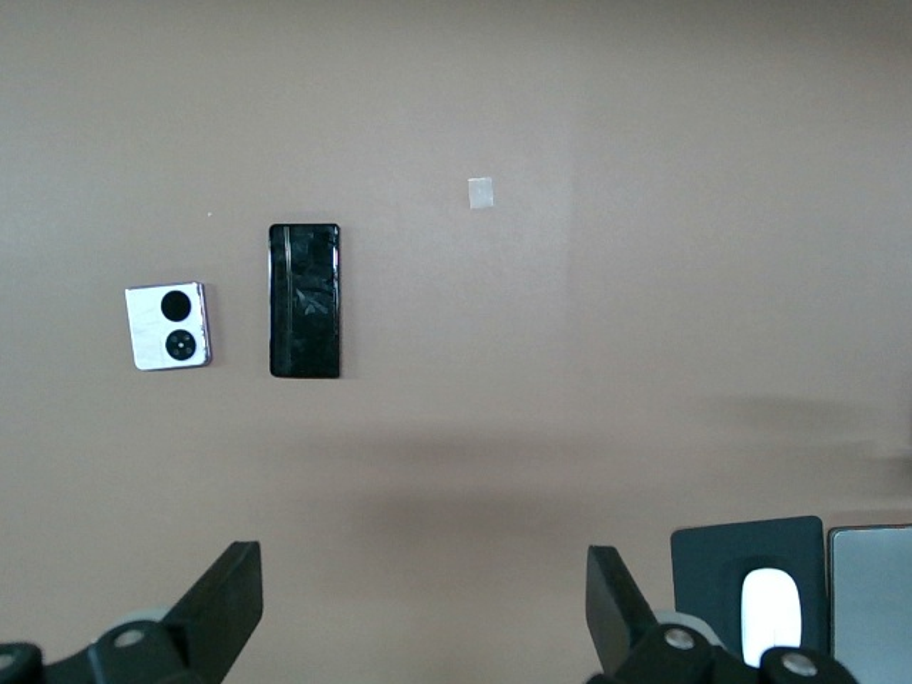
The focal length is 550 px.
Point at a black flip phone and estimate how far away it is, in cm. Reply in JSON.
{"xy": [305, 335], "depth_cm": 56.6}
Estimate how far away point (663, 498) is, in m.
0.582
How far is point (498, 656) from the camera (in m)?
0.597
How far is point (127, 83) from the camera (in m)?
0.554
